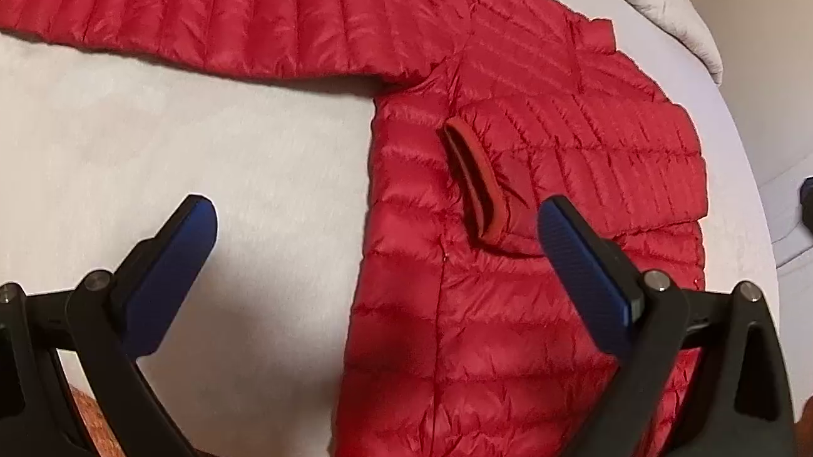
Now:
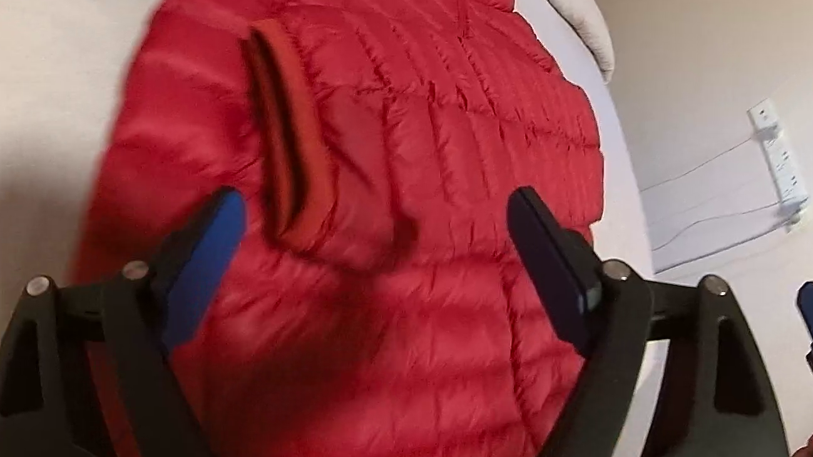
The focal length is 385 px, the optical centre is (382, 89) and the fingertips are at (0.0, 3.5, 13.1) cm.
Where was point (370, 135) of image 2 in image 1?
[523, 176]
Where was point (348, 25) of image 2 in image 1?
[500, 110]
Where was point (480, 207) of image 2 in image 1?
[595, 212]
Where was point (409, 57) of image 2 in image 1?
[540, 122]
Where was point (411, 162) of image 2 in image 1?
[549, 189]
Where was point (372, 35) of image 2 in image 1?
[515, 113]
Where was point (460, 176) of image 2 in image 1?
[579, 194]
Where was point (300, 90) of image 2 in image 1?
[482, 158]
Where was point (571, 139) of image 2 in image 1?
[672, 151]
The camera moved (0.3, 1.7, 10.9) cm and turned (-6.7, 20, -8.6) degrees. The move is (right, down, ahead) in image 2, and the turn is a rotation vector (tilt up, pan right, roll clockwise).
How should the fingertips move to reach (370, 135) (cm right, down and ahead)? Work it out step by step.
Same point in image 1: (523, 176)
Lens distortion: small
Corrected for the turn = (523, 176) rotated by (6.7, -20, 8.6) degrees = (372, 135)
Parallax in x = 372 - 370 = 2 px, too small to triangulate
Estimated depth ≈ 14.4 cm
Right of the camera = (x - centre x) × depth / focal length = (370 - 382) × 14.4 / 385 = -0.4 cm
Down from the camera = (y - centre y) × depth / focal length = (135 - 89) × 14.4 / 385 = 1.7 cm
Offset = (right, down, depth) - fingertips = (-0.4, 1.7, 14.4) - (0.0, 3.5, 13.1) = (-0.4, -1.8, 1.3) cm
Between the fingers? no
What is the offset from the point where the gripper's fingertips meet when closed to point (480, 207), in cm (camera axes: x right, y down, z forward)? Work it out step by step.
Same point in image 1: (595, 212)
Lens distortion: too large to triangulate
Estimated depth ≈ 17.7 cm
Right of the camera ≈ 4.8 cm
Down from the camera ≈ 5.8 cm
Offset = (right, down, depth) - fingertips = (4.8, 5.8, 17.7) - (0.0, 3.5, 13.1) = (4.8, 2.3, 4.6) cm
Between the fingers? no
